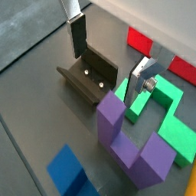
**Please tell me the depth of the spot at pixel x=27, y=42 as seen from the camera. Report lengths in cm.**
Depth: 36.7 centimetres.

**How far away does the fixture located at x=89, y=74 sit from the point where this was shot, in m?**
Estimated at 0.315 metres.

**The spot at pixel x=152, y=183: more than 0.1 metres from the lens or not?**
Yes.

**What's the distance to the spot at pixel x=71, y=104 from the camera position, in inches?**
I'd estimate 11.3 inches.

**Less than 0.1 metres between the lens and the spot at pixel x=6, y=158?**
No.

